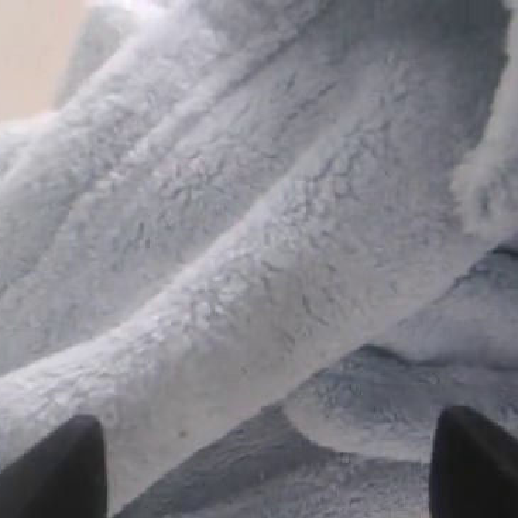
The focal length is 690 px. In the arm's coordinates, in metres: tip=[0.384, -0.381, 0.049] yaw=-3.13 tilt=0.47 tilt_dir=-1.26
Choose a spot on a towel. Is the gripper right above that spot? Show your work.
Towel: at (287, 229)
Where the gripper would land: (306, 456)
Error right in the picture: about 0.001 m
Error up in the picture: about 0.046 m
Picture right, in the arm's axes = (cos(yaw), sin(yaw)) = (cos(-3.13), sin(-3.13)) = (-1.000, -0.012)
Picture up, in the arm's axes = (-sin(yaw), cos(yaw)) = (0.012, -1.000)
Move = error right * picture right + error up * picture up = 0.001 * (-1.000, -0.012) + 0.046 * (0.012, -1.000) = (0.000, -0.046) m
Target = tip + move = (0.384, -0.381) + (0.000, -0.046) = (0.384, -0.427) m
Length of the move = sqrt(0.000^2 + (-0.046)^2) = 0.046 m
Lined up (within 0.02 m)? 0.046 >= 0.02, so no
